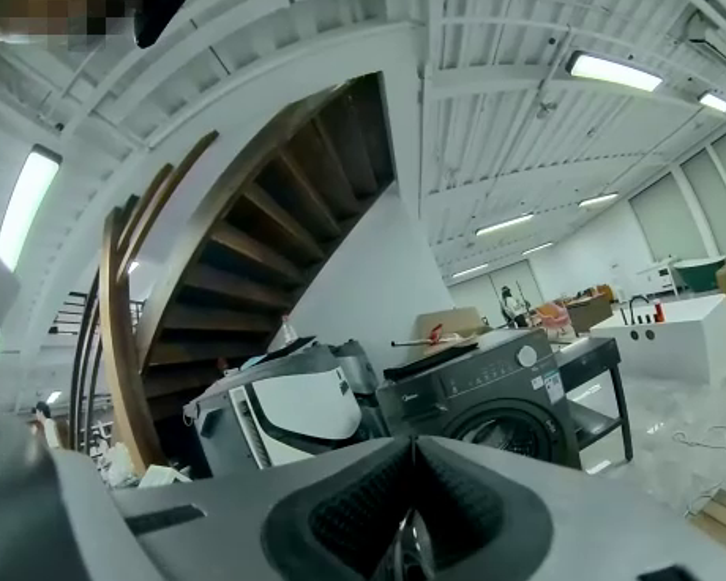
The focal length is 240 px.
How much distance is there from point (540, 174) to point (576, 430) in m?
3.730

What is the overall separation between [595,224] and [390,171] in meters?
6.476

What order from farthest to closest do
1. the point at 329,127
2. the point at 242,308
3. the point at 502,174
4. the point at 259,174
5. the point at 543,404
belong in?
the point at 502,174 > the point at 242,308 > the point at 329,127 > the point at 259,174 > the point at 543,404

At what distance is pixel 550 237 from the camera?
5.226 metres

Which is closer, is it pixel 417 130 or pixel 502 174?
pixel 417 130

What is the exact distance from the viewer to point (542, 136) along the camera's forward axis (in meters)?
2.211

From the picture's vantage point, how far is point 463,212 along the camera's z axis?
151.54 inches

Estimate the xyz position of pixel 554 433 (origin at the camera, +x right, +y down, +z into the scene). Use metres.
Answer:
(0.645, 0.490, 0.562)

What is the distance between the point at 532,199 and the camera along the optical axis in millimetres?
3859

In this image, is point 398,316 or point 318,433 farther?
point 398,316

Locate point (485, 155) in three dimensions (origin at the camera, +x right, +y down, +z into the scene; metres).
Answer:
(1.413, -1.699, 2.487)

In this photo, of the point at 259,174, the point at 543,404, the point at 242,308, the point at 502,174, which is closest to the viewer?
the point at 543,404

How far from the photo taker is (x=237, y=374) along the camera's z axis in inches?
38.50

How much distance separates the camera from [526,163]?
9.059 ft

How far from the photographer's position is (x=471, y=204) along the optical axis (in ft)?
11.870

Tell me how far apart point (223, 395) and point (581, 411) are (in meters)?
2.171

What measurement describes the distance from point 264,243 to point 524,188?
410.7cm

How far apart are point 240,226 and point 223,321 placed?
0.695m

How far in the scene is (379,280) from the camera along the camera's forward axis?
2.387m

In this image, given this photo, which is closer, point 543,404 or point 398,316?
point 543,404

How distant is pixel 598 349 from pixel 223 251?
2.258 metres

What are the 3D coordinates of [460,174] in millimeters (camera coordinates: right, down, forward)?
(1204, -1548, 2803)

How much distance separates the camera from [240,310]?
6.274 feet
